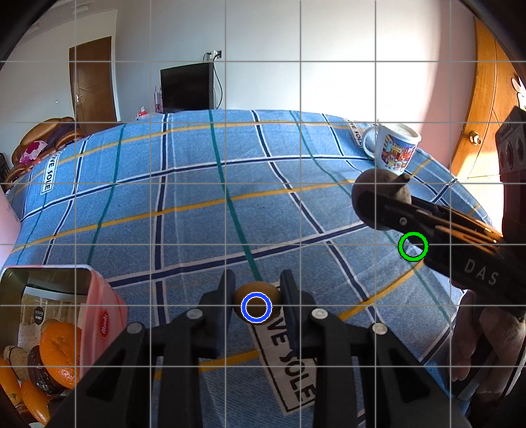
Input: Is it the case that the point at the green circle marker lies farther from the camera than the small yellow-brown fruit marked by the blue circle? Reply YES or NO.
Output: YES
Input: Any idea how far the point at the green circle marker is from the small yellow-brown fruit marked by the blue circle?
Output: about 20.3 cm
